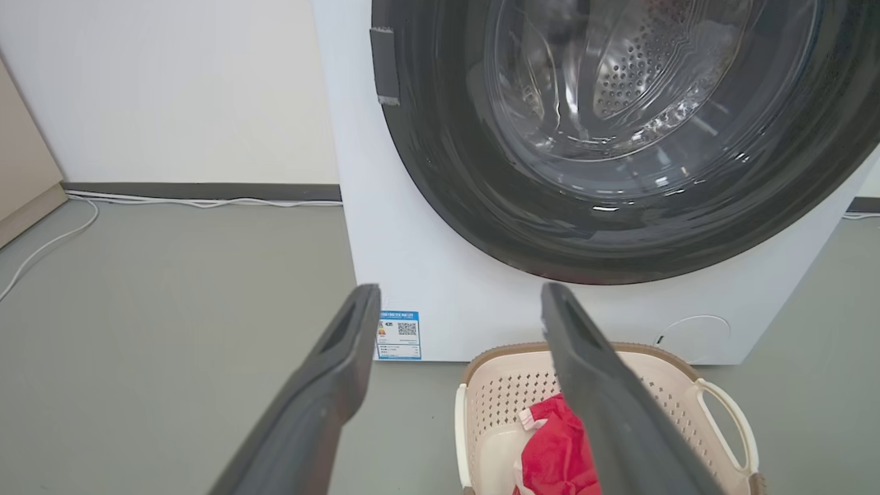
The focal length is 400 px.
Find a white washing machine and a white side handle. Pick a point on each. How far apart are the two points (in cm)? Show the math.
White washing machine: at (617, 110), depth ≈ 45.6 cm
White side handle: at (458, 398), depth ≈ 44.5 cm
Offset in the image plane ≈ 36.8 cm
Depth offset = 45.6 − 44.5 = 1.1 cm
Total distance = √(offset in the image plane² + depth offset²) = √(36.8² + 1.1²) = 36.8 cm
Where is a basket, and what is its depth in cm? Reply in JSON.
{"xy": [510, 377], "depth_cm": 53.6}
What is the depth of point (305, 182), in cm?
114.1
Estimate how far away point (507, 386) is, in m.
0.539
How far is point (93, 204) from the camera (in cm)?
109.0
